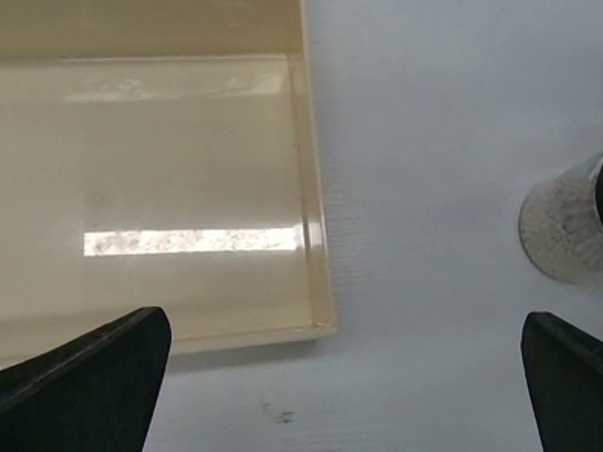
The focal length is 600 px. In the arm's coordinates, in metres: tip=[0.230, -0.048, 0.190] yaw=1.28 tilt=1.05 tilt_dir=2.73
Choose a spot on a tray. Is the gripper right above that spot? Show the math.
Tray: pixel (100, 147)
Going straight down, the gripper lands at: (294, 334)
Gap right in the image: about -0.104 m
Gap up in the image: about 0.098 m
Image right, in the arm's axes = (cos(yaw), sin(yaw)) = (cos(1.28), sin(1.28)) = (0.287, 0.958)
Image up, in the arm's axes = (-sin(yaw), cos(yaw)) = (-0.958, 0.287)
Move = gap right * image right + gap up * image up = -0.104 * (0.287, 0.958) + 0.098 * (-0.958, 0.287) = (-0.124, -0.072) m
New position = tip + move = (0.230, -0.048) + (-0.124, -0.072) = (0.106, -0.120) m
Distance to move = sqrt((-0.124)^2 + (-0.072)^2) = 0.143 m
Lined up (within 0.02 m)? 0.143 >= 0.02, so no
